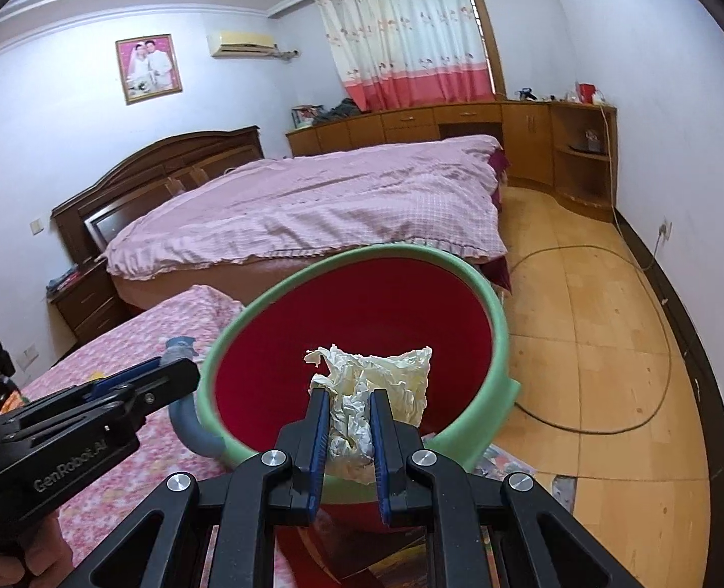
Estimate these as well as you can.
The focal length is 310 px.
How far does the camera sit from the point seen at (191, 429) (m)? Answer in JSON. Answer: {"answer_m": 0.135}
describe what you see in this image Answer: A black gripper holds a crumpled pale wrapper over a round green-rimmed container with a red inside, in a bedroom with a large bed, wooden cabinets and a tan floor.
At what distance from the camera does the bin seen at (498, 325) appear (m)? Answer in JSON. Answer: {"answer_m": 0.198}
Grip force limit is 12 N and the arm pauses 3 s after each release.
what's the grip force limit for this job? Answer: 12 N
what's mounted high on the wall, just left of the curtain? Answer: an air conditioner
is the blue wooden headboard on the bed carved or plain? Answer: headboard is dark brown, not blue
